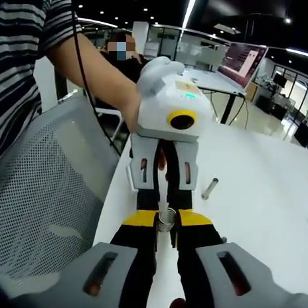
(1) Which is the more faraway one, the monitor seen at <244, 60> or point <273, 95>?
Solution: point <273, 95>
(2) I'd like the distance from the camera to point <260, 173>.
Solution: 33.8 cm
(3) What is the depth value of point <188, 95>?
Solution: 10.7 cm
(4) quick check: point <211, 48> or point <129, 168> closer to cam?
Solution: point <129, 168>
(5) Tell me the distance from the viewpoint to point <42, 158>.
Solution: 15.6 cm
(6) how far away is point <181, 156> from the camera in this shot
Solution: 16.1 cm
